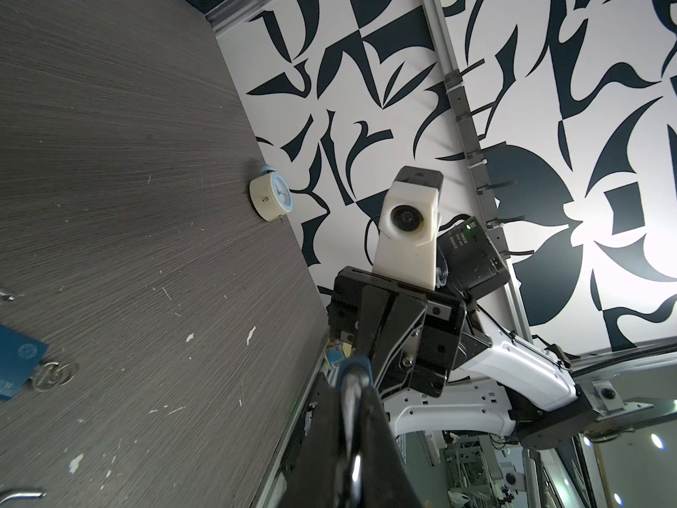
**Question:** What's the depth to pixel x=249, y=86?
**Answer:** around 68.3 centimeters

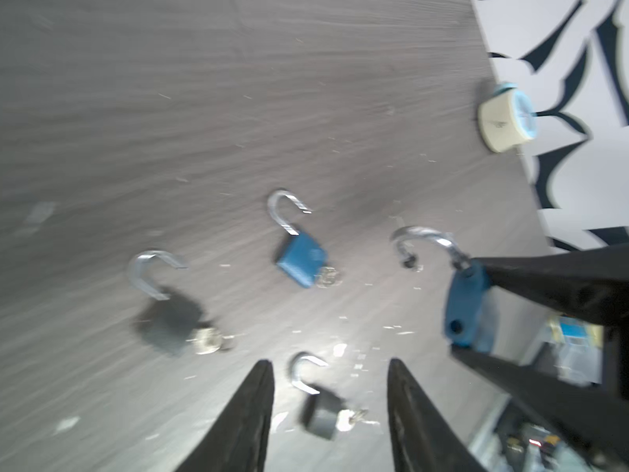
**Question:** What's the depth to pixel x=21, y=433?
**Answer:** around 16.0 centimeters

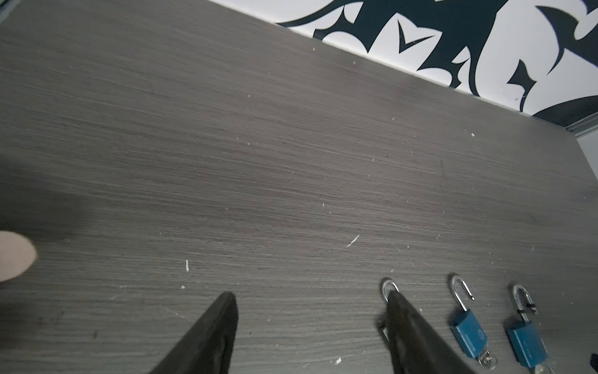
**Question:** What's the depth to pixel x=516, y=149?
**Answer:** around 48.0 centimeters

